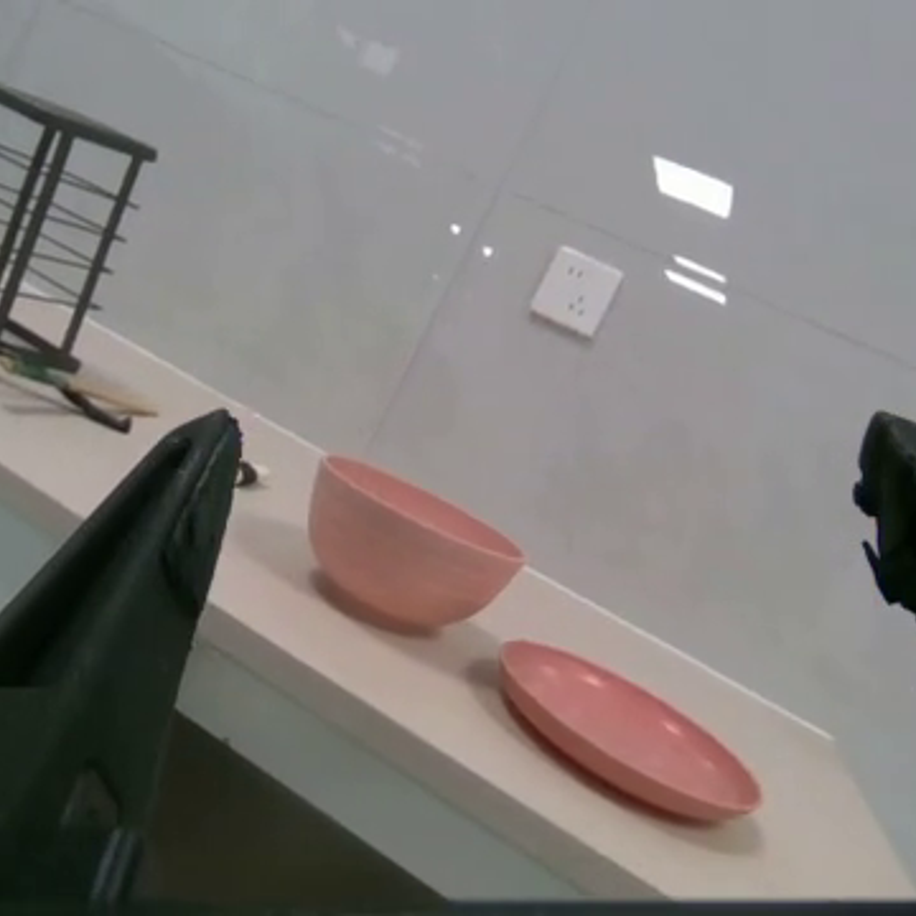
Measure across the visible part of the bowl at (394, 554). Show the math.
True span ≈ 12.1 cm
Endpoints: (309, 512), (489, 602)
Span in the image = √((489 - 309)² + (602 - 512)²) = 201 px
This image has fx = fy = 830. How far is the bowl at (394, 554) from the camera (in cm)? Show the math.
Distance = focal length · true span / span in the image = 830 · 12.1 / 201 = 50.0 cm
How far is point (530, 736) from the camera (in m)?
0.44
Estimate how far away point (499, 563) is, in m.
0.48
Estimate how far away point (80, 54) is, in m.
1.15
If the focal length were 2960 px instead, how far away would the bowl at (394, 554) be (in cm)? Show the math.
Distance = focal length · true span / span in the image = 2960 · 12.1 / 201 = 178.2 cm
